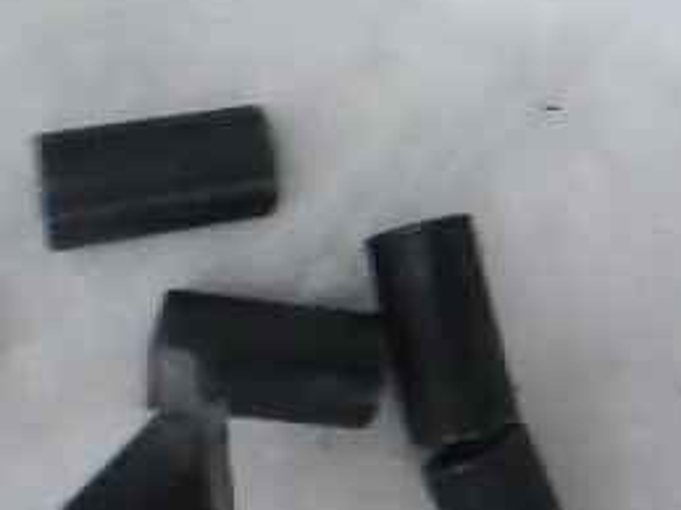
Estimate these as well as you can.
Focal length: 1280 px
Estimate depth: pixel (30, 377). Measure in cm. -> Estimated at 20.1 cm.
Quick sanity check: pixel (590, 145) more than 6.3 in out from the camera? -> yep
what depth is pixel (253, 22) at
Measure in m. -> Maybe 0.212 m.
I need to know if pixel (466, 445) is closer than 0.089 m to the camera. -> nope
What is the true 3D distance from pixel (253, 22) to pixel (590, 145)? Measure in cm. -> Looks like 6.2 cm.
